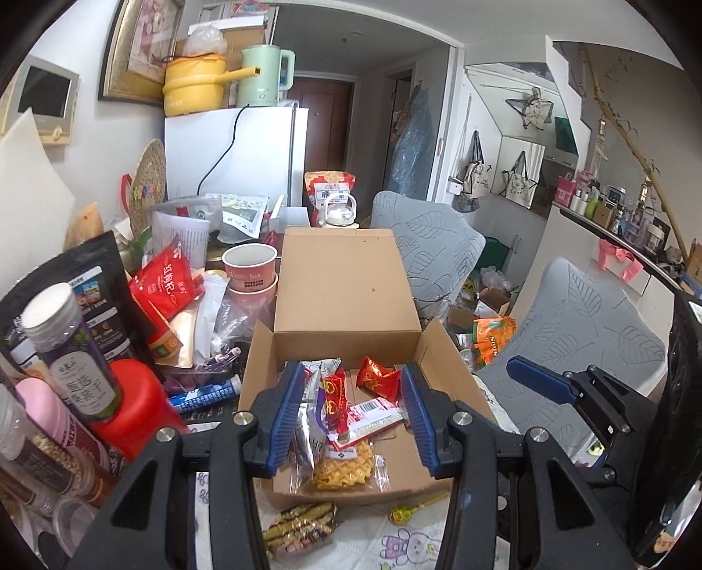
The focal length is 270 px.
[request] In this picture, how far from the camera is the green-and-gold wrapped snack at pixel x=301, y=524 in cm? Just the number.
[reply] 19
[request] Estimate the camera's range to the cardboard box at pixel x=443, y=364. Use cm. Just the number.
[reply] 35
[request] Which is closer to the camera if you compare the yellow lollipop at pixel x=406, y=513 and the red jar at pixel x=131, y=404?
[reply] red jar
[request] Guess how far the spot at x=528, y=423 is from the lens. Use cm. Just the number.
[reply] 53
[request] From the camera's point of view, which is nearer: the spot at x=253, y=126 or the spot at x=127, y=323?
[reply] spot at x=127, y=323
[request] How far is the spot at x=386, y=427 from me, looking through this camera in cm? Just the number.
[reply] 34
